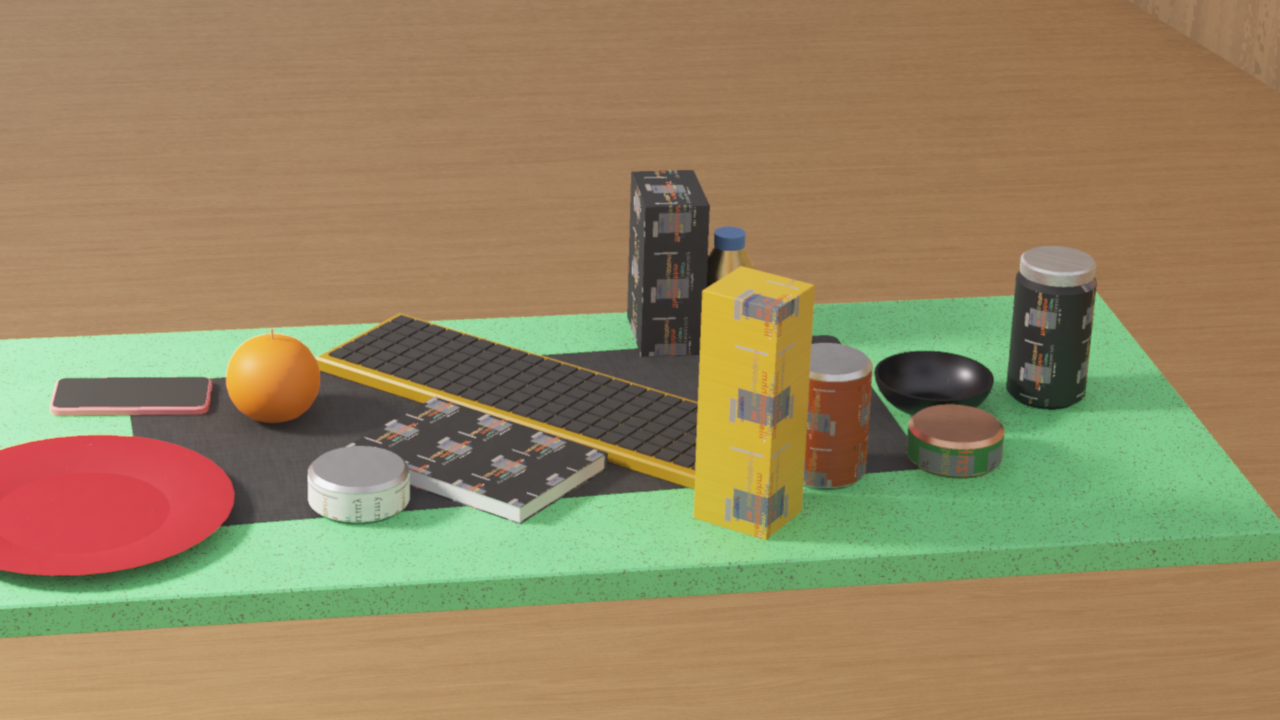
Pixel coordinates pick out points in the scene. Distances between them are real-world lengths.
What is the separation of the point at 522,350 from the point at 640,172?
0.208 metres

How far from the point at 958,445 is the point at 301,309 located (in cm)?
232.3

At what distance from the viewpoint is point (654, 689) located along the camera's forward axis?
3.556 metres

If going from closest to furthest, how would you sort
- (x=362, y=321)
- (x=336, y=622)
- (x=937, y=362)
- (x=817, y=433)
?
(x=817, y=433)
(x=937, y=362)
(x=336, y=622)
(x=362, y=321)

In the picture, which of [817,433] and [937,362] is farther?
[937,362]

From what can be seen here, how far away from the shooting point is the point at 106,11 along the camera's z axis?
6021 mm

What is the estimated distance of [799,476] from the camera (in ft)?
7.794

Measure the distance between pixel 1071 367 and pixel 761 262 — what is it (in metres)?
2.286

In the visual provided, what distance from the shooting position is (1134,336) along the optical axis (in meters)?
4.604

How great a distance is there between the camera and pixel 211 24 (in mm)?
5960

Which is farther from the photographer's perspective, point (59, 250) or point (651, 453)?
point (59, 250)

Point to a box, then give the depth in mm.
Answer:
[753,401], 2305 mm

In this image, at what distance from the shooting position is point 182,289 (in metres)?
4.671

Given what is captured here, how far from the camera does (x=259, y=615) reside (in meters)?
2.256

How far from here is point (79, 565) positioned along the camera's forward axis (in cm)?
225.2

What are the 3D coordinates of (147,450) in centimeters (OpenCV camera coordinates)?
(-42.7, 7.8, 244.1)

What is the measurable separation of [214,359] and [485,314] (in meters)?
1.973

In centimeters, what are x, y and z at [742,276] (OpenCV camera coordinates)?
(8.5, -6.9, 232.2)
